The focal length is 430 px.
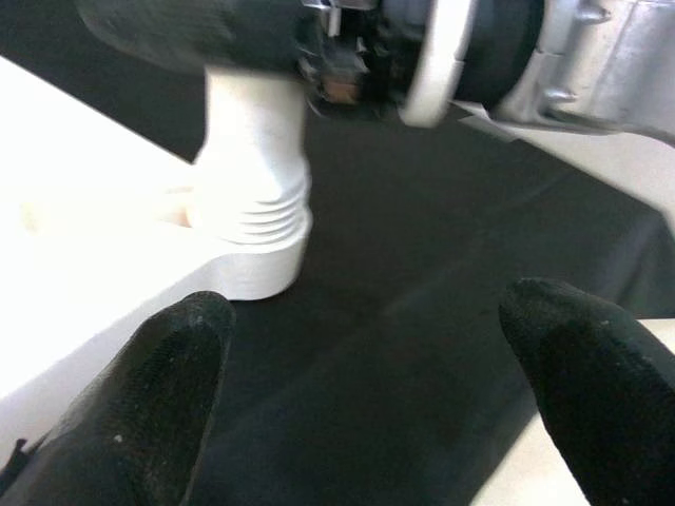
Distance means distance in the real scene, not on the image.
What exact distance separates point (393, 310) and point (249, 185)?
12.0cm

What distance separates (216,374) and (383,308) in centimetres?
17.7

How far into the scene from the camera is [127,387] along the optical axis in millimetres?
64

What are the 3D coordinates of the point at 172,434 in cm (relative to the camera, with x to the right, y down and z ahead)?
(-2.7, 2.9, 6.7)

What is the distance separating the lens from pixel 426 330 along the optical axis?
253mm

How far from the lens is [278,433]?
0.614ft

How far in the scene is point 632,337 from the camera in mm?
70

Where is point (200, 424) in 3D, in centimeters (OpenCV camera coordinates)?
(-2.6, 3.2, 7.8)

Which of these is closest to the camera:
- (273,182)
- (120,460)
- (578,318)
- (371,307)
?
(120,460)

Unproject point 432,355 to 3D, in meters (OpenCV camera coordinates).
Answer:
(0.052, 0.058, 0.240)

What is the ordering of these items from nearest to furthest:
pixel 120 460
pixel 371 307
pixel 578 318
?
pixel 120 460 → pixel 578 318 → pixel 371 307

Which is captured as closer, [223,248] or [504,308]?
[504,308]

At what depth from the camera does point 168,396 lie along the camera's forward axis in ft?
0.224

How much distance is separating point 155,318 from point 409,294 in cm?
20.8

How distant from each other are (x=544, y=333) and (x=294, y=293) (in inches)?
6.92

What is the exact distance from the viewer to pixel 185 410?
7.2cm

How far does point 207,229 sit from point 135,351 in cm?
14.1

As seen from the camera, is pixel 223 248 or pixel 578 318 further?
pixel 223 248

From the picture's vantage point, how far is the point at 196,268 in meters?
0.194

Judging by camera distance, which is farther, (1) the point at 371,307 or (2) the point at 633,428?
(1) the point at 371,307

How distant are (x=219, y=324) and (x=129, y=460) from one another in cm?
3.3

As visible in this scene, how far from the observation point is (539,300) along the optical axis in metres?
0.089

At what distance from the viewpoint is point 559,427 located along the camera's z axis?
0.079m
